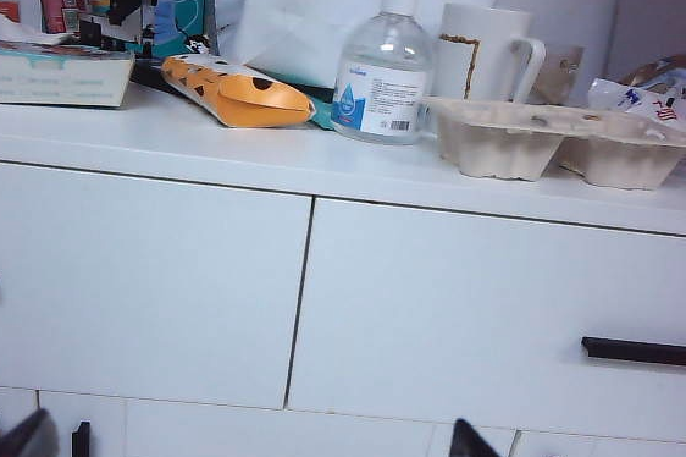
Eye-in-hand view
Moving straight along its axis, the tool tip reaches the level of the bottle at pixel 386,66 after 40.0 centimetres.
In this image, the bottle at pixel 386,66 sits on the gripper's right.
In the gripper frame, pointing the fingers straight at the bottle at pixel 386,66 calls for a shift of 7.1 centimetres to the right and 6.1 centimetres down.
